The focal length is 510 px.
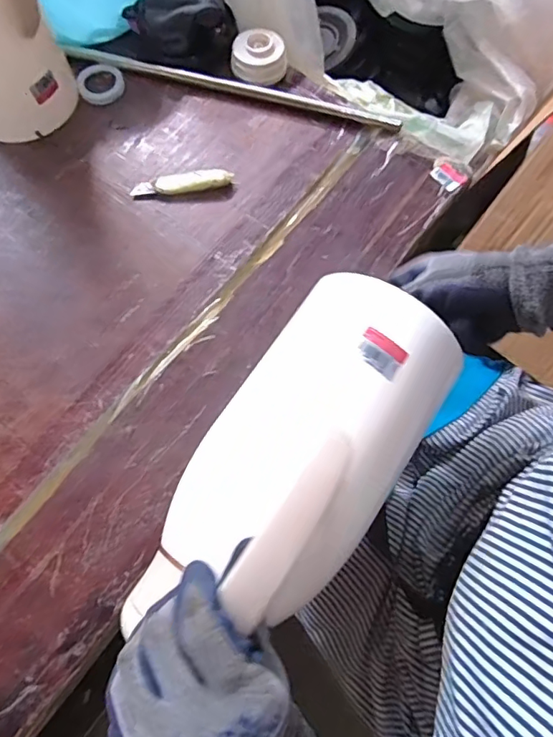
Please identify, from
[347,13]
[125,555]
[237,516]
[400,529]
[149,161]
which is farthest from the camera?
[347,13]

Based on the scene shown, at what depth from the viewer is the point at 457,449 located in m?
0.519

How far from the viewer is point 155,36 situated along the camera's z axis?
61.3cm

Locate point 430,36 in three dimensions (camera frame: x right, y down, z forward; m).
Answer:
(0.236, -0.508, 0.779)

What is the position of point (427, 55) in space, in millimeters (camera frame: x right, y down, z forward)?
(239, -498, 808)

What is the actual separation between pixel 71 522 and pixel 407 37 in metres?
0.827

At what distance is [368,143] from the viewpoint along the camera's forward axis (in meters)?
0.605

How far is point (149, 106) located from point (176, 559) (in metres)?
0.542

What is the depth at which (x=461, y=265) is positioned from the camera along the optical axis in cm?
38.2

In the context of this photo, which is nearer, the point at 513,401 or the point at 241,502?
the point at 241,502

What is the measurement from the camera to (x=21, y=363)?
19.83 inches

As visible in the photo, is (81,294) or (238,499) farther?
(81,294)

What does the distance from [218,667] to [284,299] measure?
1.204 ft

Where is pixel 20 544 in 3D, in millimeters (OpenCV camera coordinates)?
(-225, 155, 448)

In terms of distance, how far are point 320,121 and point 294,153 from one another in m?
0.058

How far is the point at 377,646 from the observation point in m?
0.465

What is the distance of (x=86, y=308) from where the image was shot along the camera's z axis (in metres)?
0.522

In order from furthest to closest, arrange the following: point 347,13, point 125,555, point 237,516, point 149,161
point 347,13 > point 149,161 > point 125,555 > point 237,516

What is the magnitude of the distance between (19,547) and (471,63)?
0.790 meters

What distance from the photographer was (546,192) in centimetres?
53.2

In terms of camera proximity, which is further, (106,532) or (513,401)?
(513,401)

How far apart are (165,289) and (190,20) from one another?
33.7 centimetres

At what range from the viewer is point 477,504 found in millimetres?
463
